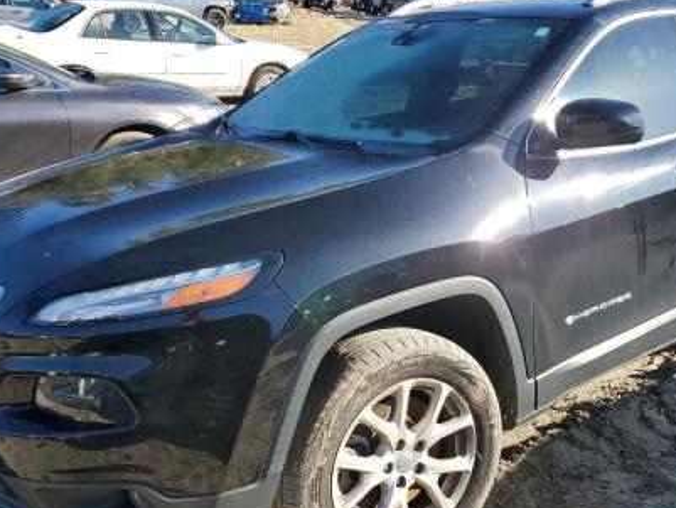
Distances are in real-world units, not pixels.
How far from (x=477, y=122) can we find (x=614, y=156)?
21.5 inches

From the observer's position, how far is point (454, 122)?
3.00 metres

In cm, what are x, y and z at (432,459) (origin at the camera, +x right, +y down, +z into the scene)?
(29, 64, 261)

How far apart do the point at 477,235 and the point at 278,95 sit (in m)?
1.51

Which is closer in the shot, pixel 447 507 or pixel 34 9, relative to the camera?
pixel 447 507

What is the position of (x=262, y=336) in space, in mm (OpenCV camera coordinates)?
(-194, 214, 2216)

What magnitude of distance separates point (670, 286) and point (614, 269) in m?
0.40

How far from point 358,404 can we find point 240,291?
1.54ft

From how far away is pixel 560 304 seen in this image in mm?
2851

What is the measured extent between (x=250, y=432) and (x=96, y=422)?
38 centimetres

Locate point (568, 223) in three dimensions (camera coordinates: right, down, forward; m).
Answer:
(0.79, -0.10, 2.86)

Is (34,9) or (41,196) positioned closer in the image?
(41,196)

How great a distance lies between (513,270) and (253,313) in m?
0.92

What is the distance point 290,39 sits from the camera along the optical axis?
28817 millimetres

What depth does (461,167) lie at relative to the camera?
272 centimetres

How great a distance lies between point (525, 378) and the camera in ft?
9.19

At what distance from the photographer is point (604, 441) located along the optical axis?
3.43 meters

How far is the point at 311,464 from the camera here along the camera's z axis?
2329 mm

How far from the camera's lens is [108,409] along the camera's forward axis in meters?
2.14

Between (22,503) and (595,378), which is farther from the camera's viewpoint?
(595,378)

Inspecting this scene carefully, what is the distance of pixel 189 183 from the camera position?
2764mm

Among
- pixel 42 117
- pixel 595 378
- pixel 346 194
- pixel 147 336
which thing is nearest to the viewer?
pixel 147 336

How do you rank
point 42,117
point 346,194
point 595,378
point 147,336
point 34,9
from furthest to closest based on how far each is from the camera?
1. point 34,9
2. point 42,117
3. point 595,378
4. point 346,194
5. point 147,336
